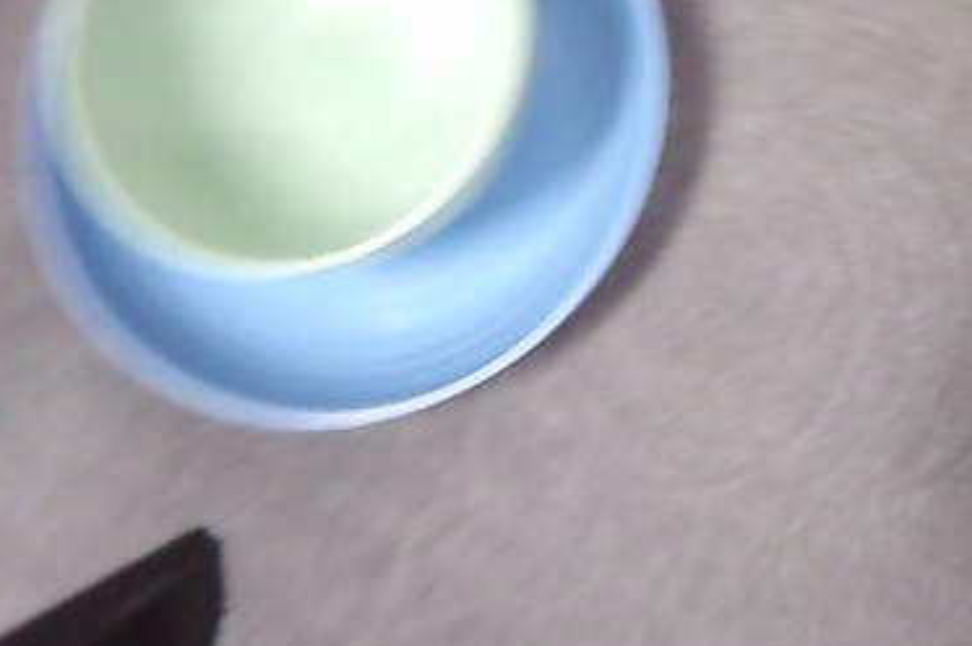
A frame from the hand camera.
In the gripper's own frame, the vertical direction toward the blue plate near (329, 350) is down.
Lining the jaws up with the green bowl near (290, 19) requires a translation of 10.4 cm left and 1.6 cm up.
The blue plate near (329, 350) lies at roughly 35.0 cm from the camera.
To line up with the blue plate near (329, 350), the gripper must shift left.
